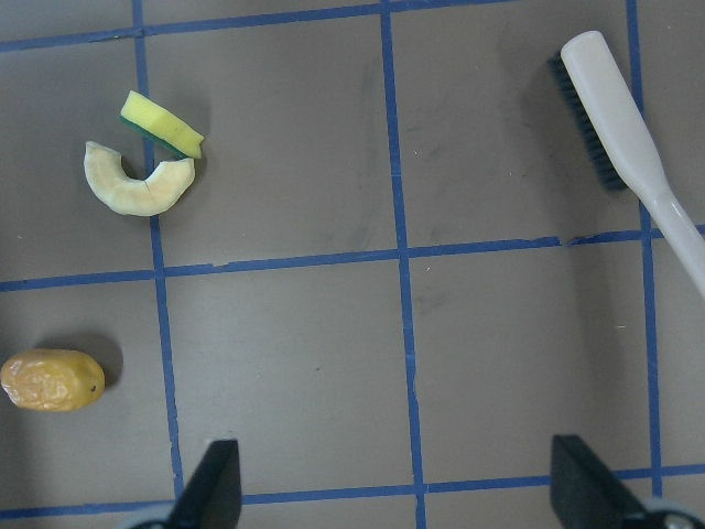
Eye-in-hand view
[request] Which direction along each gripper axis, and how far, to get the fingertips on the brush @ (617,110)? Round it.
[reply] Right by 21cm, up by 16cm, forward by 30cm
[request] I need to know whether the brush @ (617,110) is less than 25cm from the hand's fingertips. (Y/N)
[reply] N
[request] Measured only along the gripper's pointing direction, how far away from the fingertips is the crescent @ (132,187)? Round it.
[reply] Roughly 33cm
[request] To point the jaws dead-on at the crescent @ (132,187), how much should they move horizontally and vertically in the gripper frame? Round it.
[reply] Left by 22cm, up by 10cm
